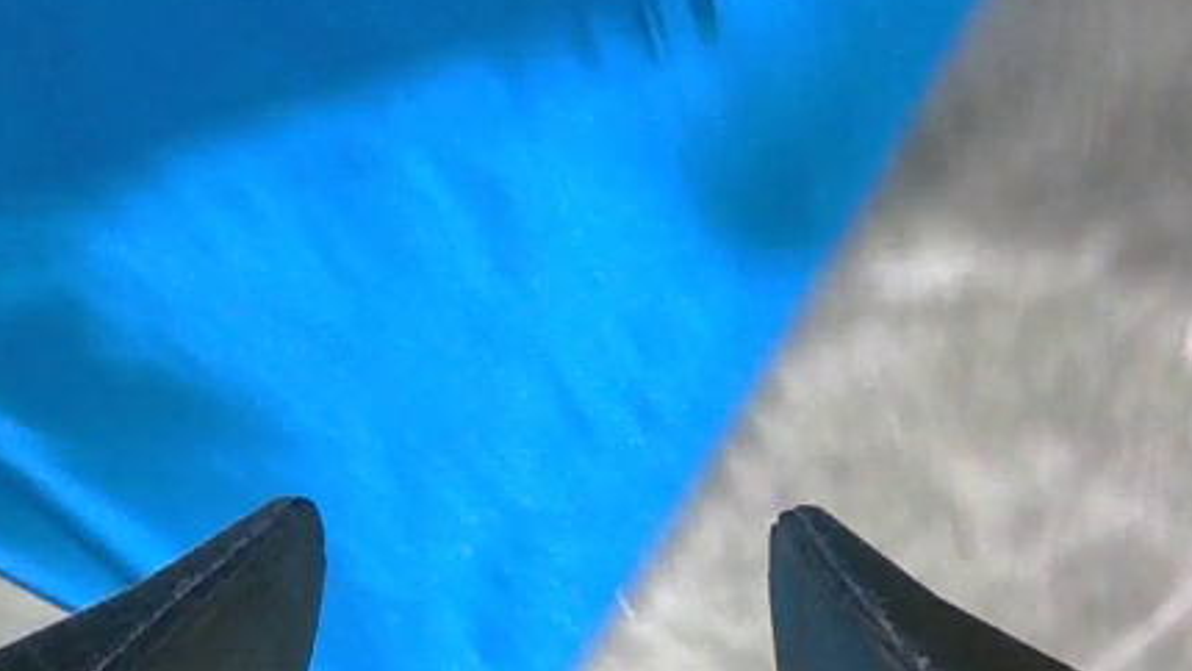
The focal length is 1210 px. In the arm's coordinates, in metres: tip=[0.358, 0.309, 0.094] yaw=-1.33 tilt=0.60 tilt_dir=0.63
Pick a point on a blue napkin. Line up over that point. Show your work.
Blue napkin: pixel (273, 90)
Spot straight below the gripper: (681, 331)
Gap right in the picture ≈ -0.082 m
Gap up in the picture ≈ 0.044 m
Picture right, in the arm's axes = (cos(yaw), sin(yaw)) = (cos(-1.33), sin(-1.33)) = (0.238, -0.971)
Picture up, in the arm's axes = (-sin(yaw), cos(yaw)) = (0.971, 0.238)
Move = gap right × picture right + gap up × picture up = -0.082 × (0.238, -0.971) + 0.044 × (0.971, 0.238) = (0.023, 0.090) m
Target = tip + move = (0.358, 0.309) + (0.023, 0.090) = (0.381, 0.399) m
Distance to move = √(0.023² + 0.090²) = 0.093 m
Lined up before the move (within 0.02 m)? 0.093 ≥ 0.02, so no
